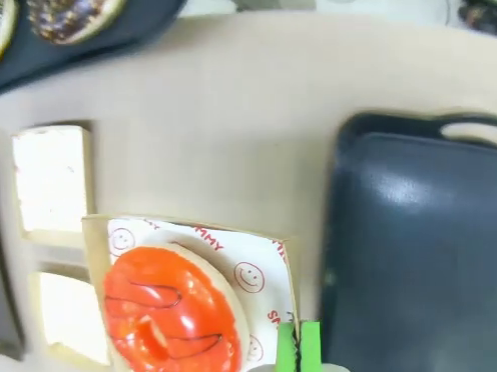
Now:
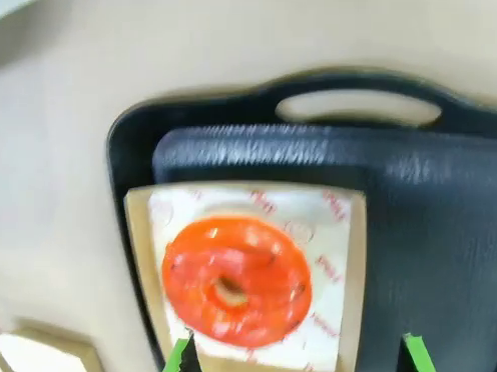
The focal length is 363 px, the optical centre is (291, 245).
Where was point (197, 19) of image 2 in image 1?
[393, 67]
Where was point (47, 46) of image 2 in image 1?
[267, 52]
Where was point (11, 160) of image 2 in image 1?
[205, 132]
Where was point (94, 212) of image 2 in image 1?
[288, 182]
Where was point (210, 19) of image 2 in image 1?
[401, 69]
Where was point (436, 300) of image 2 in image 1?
out of view
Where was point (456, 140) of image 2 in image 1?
out of view
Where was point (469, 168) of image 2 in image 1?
out of view
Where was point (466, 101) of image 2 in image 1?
out of view
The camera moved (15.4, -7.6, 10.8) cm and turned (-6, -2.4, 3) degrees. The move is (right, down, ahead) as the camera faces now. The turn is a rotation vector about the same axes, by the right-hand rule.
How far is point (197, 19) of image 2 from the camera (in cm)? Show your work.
Match in image 1: (393, 67)
Lens distortion: too large to triangulate
Depth ≈ 17.7 cm
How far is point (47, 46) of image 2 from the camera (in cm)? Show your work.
Match in image 1: (267, 52)
Lens distortion: too large to triangulate
Depth ≈ 19.0 cm
